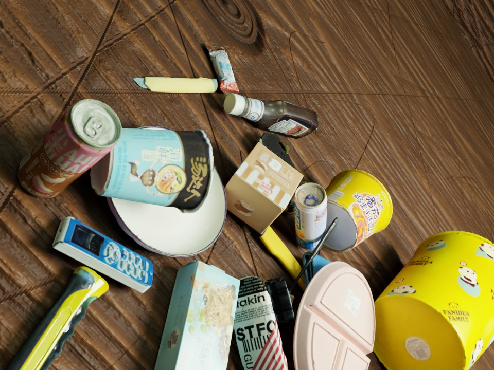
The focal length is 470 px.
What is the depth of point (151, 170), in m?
0.514
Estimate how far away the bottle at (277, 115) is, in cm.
86.5
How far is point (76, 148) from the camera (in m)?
0.487
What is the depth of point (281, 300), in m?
0.696
